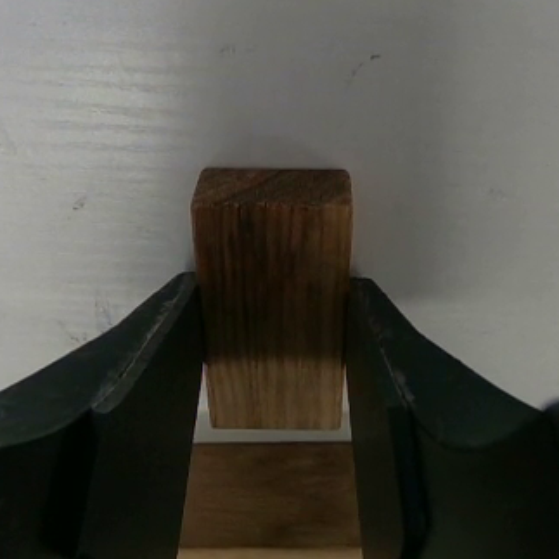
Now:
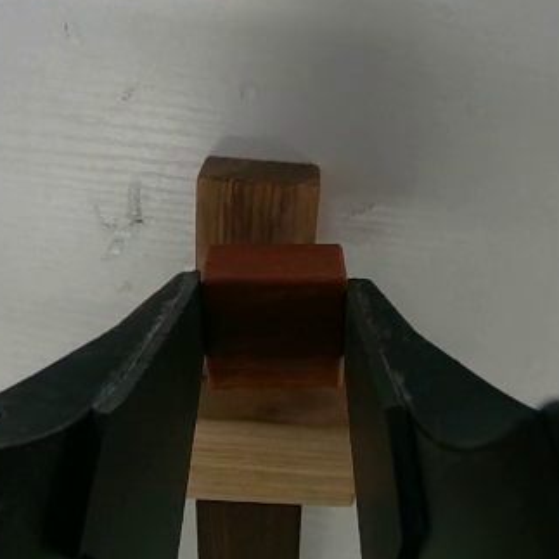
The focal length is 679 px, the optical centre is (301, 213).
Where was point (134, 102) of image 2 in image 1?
[86, 213]
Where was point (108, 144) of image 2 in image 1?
[63, 258]
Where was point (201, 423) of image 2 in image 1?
out of view
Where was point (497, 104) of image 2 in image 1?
[524, 187]
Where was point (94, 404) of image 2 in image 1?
on the gripper
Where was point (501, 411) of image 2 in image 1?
on the gripper
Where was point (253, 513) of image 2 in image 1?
out of view
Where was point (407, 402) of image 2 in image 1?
on the gripper
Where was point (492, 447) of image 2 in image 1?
on the gripper
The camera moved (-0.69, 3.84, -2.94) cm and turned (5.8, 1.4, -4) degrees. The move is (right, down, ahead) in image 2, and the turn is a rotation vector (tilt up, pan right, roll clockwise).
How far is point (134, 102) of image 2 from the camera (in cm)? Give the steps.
Match in image 1: (86, 213)
Lens distortion: small
Without the rotation = (86, 213) rotated by (-5.8, -1.4, 4) degrees = (65, 266)
Shift in y = 266 - 102 = 164 px
Pixels from centre = 266 - 213 = 53 px
Depth = (focal length × move down - pixels from centre × move ahead) / shift = (679 × 3.84 - 53 × (-2.94)) / 164 = (2607.36 - (-155.82)) / 164 = 2763.18 / 164 = 16.8 cm
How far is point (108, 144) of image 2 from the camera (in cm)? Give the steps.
Match in image 1: (63, 258)
Lens distortion: small
Without the rotation = (63, 258) rotated by (-5.8, -1.4, 4) degrees = (36, 311)
Shift in y = 311 - 144 = 167 px
Pixels from centre = 311 - 213 = 98 px
Depth = (focal length × move down - pixels from centre × move ahead) / shift = (679 × 3.84 - 98 × (-2.94)) / 167 = (2607.36 - (-288.12)) / 167 = 2895.48 / 167 = 17.3 cm
